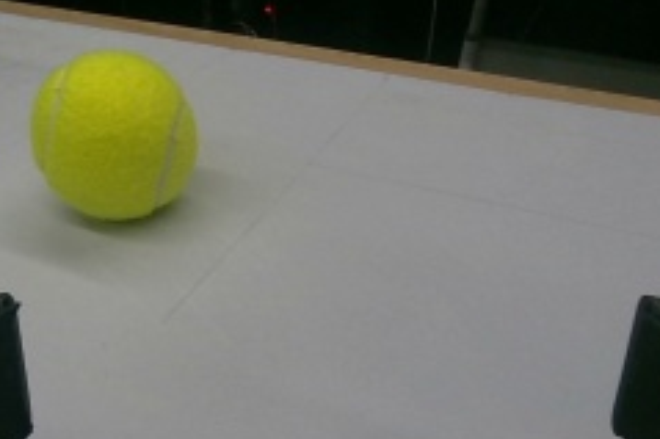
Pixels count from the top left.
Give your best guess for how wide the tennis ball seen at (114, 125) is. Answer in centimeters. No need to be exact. About 6cm.
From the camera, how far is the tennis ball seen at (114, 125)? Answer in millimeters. Close to 214mm.
